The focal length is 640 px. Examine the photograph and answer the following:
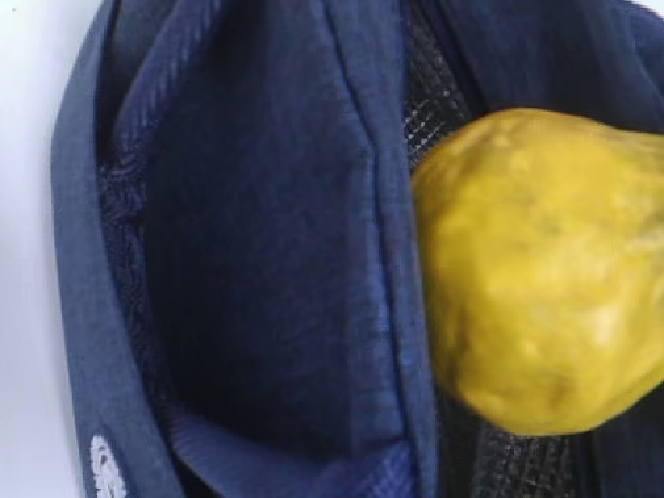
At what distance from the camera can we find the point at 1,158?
291 mm

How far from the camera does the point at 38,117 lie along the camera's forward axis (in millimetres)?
299

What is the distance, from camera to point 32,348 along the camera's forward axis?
27.6cm

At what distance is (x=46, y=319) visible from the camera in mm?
279

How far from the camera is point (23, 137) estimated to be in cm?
29.6

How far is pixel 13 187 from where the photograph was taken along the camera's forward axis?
28.9cm

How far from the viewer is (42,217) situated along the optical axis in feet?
0.95

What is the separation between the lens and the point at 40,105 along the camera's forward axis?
0.30m

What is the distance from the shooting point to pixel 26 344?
10.84 inches
